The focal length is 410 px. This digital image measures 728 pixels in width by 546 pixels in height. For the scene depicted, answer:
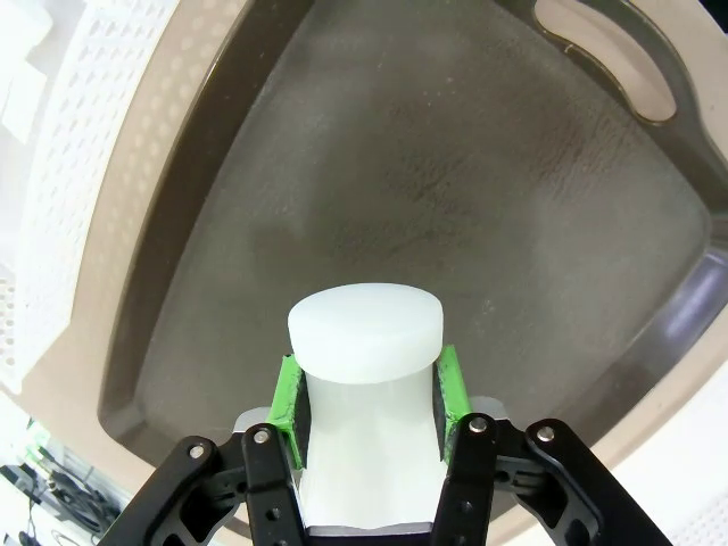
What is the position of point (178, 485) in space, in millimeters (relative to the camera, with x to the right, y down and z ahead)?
(-44, 48, 82)

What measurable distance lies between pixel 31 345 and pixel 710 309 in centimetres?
40.8

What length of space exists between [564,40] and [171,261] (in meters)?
0.23

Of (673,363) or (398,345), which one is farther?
(673,363)

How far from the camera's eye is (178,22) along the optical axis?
0.17 m

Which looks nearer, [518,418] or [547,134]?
[547,134]

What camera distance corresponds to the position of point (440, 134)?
181mm

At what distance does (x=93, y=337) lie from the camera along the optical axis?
0.850ft

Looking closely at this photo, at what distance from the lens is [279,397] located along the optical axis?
12.2 cm

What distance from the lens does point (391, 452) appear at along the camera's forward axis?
0.13 metres

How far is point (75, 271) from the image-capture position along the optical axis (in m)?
0.23

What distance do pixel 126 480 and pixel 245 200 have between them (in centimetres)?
33.7

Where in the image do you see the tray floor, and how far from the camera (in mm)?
(455, 171), 187 mm

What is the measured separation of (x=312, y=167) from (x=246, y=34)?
72 millimetres

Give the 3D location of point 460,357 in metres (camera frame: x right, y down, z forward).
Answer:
(0.054, 0.043, 0.230)

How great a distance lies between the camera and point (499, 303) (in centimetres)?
21.3

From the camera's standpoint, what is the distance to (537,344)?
0.729 feet

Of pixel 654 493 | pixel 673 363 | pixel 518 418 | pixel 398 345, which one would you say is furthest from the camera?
pixel 654 493
